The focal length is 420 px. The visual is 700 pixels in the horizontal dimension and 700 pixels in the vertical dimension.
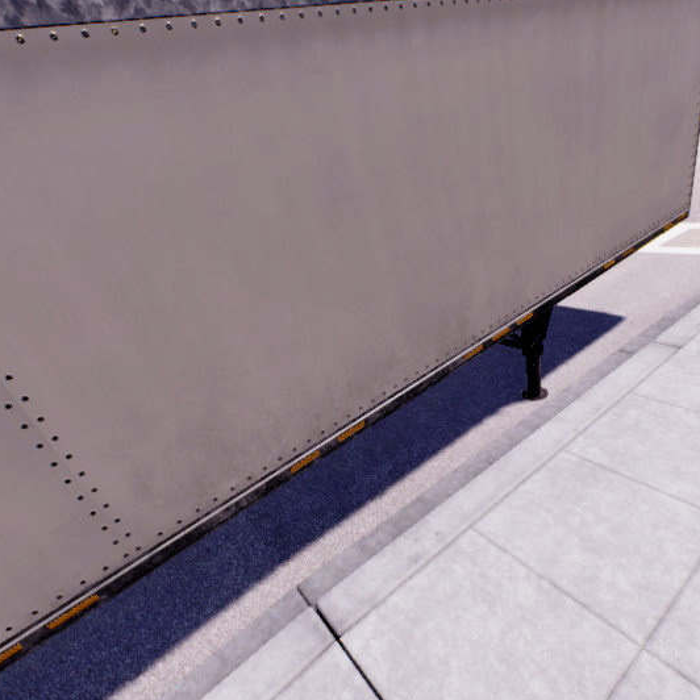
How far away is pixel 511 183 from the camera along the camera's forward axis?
11.9 feet

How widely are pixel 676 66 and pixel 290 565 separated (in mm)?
6644

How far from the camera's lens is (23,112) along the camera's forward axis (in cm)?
189

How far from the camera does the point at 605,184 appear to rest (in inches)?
176

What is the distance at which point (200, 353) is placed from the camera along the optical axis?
249 cm

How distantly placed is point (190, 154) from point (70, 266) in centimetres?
80

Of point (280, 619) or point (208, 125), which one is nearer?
point (208, 125)

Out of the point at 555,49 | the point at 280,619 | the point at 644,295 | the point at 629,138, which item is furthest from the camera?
the point at 644,295

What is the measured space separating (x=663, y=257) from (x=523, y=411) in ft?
21.9

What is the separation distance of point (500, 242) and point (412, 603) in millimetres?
2984

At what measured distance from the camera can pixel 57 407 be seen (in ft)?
7.09

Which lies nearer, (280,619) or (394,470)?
(280,619)

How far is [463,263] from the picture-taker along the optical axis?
353cm

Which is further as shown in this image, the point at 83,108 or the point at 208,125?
the point at 208,125

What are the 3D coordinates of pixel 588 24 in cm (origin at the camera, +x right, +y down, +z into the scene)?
(209, -282, 373)

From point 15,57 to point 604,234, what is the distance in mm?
5082

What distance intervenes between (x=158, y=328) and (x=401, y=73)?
221 cm

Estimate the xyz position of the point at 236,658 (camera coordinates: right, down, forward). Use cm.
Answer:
(-79, 217, 288)

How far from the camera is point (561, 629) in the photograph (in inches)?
92.0

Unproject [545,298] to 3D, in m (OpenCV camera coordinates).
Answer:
(2.04, -0.53, 4.29)

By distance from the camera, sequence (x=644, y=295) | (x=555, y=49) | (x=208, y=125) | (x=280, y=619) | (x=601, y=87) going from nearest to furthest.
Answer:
(x=208, y=125) < (x=280, y=619) < (x=555, y=49) < (x=601, y=87) < (x=644, y=295)

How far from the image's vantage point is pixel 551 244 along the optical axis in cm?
416

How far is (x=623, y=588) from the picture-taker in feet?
8.09
